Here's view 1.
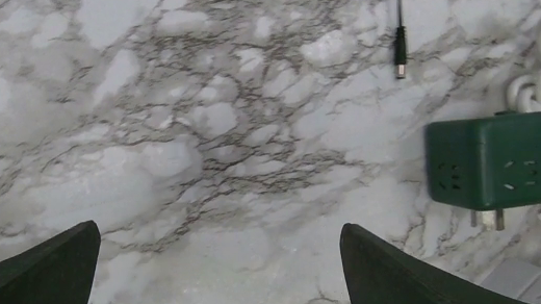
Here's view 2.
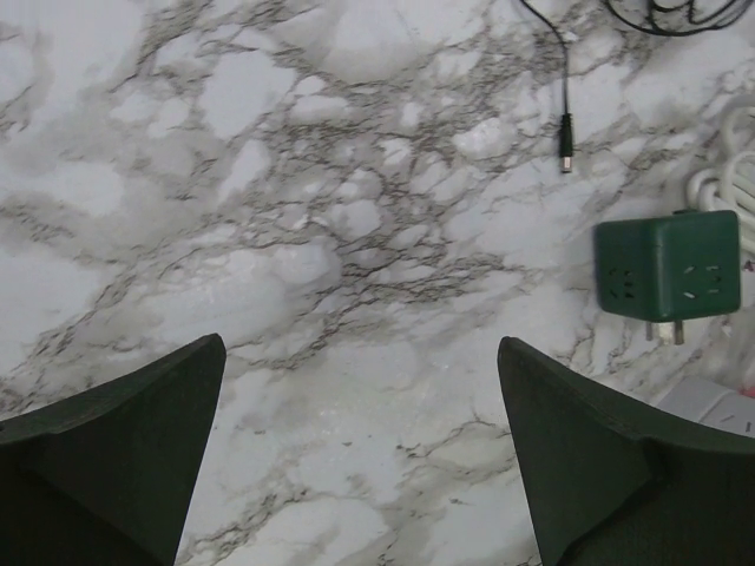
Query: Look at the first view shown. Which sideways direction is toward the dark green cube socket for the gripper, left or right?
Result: right
